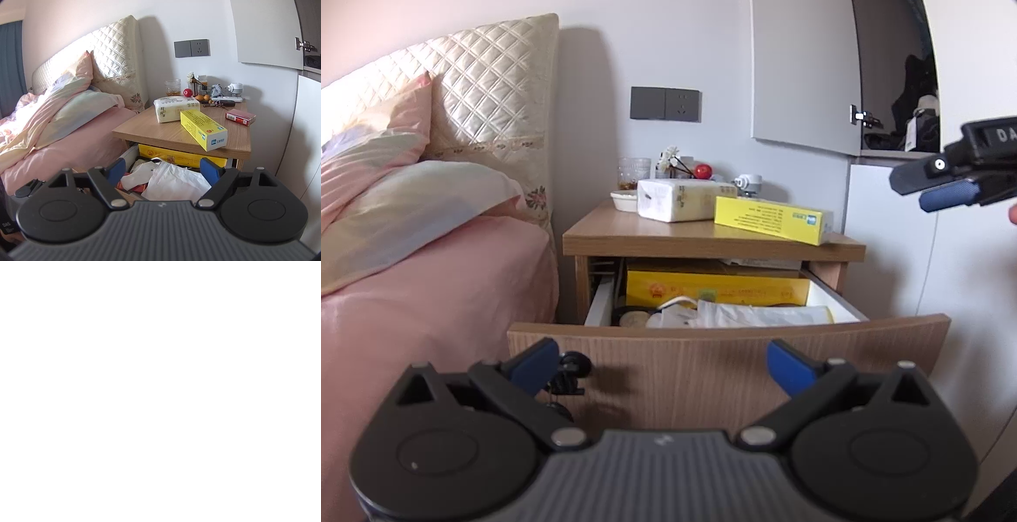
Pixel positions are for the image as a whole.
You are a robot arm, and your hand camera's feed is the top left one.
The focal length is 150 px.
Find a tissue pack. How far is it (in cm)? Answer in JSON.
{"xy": [176, 108], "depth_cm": 45.2}
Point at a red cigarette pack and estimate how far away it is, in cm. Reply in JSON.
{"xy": [239, 117], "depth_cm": 39.7}
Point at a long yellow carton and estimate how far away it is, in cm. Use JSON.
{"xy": [202, 128], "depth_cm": 31.9}
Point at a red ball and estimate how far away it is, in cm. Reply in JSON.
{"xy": [187, 92], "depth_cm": 48.8}
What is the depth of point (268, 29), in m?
0.439
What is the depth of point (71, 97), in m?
0.624
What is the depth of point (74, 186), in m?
0.065
